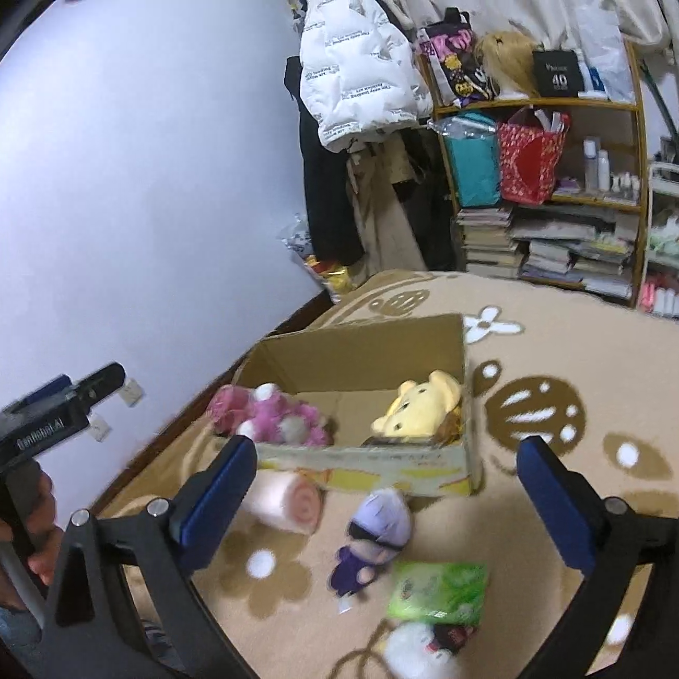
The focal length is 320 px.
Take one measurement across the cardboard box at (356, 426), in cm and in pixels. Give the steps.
Real size: about 17.3 cm
Opposite edges: (347, 324), (363, 491)
Size in the image = sqrt((363 - 347)^2 + (491 - 324)^2) = 168 px
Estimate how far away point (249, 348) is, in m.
1.27
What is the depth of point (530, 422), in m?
0.32
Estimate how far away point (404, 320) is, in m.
0.32
